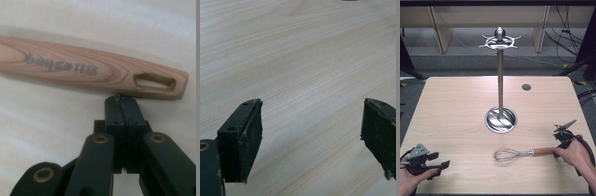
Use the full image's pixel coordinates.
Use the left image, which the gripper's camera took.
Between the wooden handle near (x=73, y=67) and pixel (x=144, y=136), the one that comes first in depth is pixel (x=144, y=136).
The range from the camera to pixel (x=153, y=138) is 72 millimeters.
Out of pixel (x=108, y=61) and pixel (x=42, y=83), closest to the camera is pixel (x=108, y=61).
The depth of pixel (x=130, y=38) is 115 millimeters.
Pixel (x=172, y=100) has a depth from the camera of 118 millimeters.
